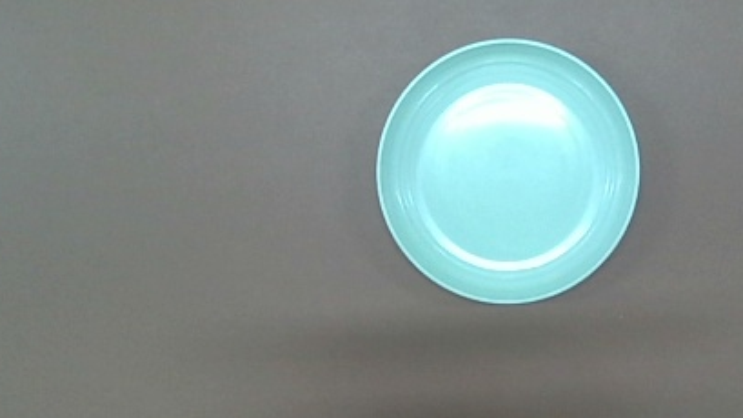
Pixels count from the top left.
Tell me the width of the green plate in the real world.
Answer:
around 198mm
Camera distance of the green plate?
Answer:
around 550mm
